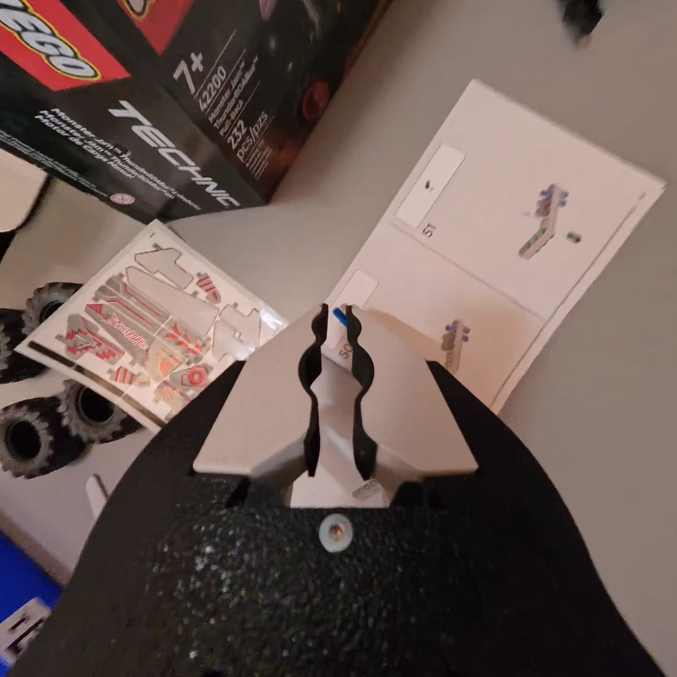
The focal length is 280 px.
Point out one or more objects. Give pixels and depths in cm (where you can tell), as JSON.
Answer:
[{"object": "open instruction booklet", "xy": [513, 234], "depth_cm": 17.3}, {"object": "small blue pin", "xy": [339, 316]}, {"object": "glossy sticker sheet", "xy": [146, 329], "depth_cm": 19.0}, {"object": "matt cardboard box", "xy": [165, 121], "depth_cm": 11.3}]

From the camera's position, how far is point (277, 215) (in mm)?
193

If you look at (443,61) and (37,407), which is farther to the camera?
(37,407)

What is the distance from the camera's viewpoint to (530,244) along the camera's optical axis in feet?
0.56

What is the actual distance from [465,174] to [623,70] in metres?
0.10

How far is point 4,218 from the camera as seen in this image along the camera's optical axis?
21.5cm

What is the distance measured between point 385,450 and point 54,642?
62 millimetres

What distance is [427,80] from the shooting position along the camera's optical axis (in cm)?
17.7

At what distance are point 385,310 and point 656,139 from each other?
180 mm

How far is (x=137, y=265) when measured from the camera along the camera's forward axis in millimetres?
189

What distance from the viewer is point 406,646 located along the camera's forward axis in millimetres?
39

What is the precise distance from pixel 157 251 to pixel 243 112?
11.1 centimetres

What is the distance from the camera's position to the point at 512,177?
0.17m

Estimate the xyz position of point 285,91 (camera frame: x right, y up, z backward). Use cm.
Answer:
(-2.7, 12.6, -14.5)

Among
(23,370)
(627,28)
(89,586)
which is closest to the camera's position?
(89,586)

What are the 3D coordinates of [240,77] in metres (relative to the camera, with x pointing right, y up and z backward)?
(-0.041, 0.110, -0.119)

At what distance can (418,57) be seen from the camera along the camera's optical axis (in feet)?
0.58

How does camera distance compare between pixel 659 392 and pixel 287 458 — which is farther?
pixel 659 392
